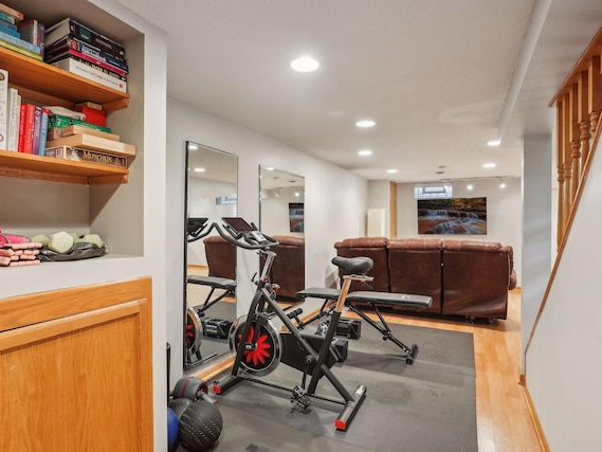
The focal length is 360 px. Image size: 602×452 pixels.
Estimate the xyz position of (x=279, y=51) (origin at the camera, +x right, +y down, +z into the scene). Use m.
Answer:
(-0.12, -0.96, 2.00)

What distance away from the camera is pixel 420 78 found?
7.90 ft

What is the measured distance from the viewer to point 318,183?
17.3 feet

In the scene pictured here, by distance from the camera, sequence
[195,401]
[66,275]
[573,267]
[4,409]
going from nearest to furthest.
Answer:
[4,409], [66,275], [573,267], [195,401]

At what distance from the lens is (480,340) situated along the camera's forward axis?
399 cm

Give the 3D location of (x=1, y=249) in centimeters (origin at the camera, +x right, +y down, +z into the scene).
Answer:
(-110, 9, 129)

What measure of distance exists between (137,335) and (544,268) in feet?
9.59

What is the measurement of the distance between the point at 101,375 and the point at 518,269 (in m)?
7.76

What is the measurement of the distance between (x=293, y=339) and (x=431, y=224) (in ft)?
21.5

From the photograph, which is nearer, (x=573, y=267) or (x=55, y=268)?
(x=55, y=268)

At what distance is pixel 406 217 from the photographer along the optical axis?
8724mm

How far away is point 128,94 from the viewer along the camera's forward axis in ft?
5.65

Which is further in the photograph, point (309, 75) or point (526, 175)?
point (526, 175)

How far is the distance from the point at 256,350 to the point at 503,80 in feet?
8.35

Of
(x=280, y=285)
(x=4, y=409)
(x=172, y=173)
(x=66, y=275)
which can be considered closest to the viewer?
(x=4, y=409)

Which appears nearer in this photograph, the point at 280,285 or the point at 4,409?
the point at 4,409

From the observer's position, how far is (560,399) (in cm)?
178

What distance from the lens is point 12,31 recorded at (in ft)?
4.37

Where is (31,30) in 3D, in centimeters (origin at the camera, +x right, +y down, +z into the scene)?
(-110, -80, 144)

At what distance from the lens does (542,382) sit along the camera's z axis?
219 cm

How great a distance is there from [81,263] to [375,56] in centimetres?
184

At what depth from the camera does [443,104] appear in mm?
2922

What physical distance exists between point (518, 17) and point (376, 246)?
353cm
